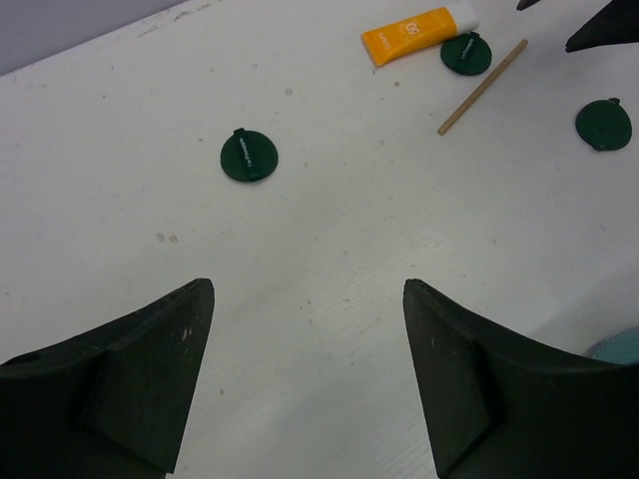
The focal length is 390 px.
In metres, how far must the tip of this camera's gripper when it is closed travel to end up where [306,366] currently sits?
0.170

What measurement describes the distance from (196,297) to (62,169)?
0.996 ft

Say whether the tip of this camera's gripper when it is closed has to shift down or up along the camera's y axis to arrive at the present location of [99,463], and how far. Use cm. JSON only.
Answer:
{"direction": "down", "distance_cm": 2.8}

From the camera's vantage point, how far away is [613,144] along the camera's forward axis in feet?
1.203

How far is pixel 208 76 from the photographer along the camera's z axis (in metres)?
0.384

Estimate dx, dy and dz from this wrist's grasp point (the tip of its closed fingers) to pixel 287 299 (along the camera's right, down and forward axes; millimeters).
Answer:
(-23, 28, 167)

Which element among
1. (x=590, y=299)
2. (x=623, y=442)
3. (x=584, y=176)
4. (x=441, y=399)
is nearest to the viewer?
(x=623, y=442)

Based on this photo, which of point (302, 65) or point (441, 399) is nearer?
point (441, 399)

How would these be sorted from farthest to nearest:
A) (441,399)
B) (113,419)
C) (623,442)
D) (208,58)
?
(208,58), (441,399), (113,419), (623,442)

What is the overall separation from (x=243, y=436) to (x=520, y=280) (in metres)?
0.254

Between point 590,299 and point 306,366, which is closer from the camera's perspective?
point 306,366

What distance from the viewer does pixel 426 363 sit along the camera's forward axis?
0.385ft

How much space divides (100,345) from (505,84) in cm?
42.7

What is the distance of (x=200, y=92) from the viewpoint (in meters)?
0.378

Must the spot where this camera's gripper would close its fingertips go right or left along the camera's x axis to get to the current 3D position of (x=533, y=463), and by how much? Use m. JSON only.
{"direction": "right", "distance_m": 0.041}

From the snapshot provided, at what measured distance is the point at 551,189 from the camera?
354mm

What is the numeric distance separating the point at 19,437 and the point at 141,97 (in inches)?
15.05

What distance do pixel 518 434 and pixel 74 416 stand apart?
7.6 centimetres

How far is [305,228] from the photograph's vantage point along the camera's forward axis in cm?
33.7

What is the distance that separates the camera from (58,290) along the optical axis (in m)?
0.315

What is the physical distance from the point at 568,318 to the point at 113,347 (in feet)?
1.125

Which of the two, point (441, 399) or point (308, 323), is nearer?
point (441, 399)

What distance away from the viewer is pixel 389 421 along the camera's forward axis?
0.951ft

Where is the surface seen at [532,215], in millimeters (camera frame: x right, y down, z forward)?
(188, -26, 345)

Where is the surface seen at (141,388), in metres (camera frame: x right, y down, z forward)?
(-0.043, 0.034, 0.092)

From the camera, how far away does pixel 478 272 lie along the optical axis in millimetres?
328

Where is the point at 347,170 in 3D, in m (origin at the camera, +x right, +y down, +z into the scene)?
(0.023, -0.068, 0.355)
